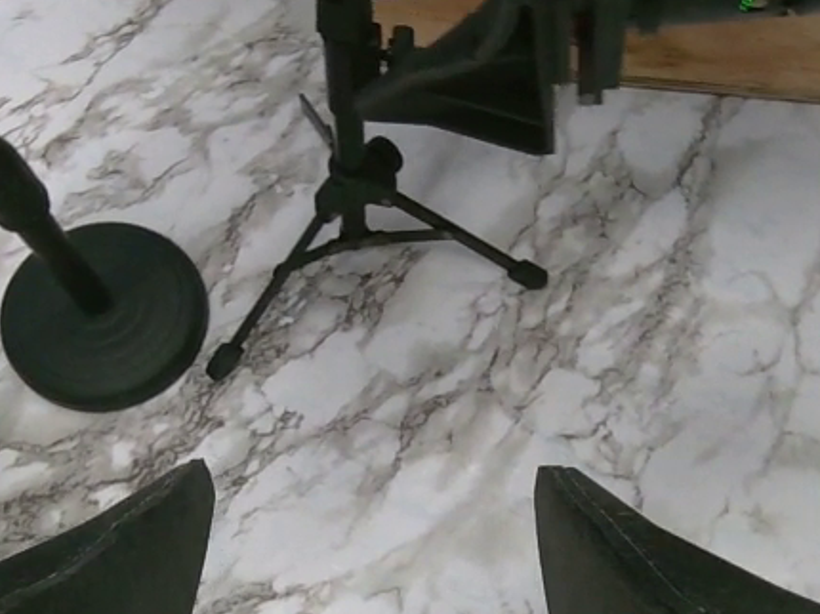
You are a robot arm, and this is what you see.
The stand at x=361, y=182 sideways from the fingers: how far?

1.8 centimetres left.

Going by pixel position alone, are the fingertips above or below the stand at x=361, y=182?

Below.

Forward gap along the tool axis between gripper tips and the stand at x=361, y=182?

22.9 centimetres.

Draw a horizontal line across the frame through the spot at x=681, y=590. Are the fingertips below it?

No.

